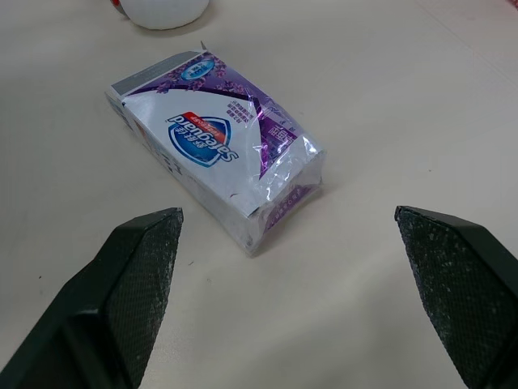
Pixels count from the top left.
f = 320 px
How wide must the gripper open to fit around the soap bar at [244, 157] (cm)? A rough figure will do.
approximately 6 cm

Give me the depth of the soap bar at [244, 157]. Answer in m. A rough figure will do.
approximately 0.14 m

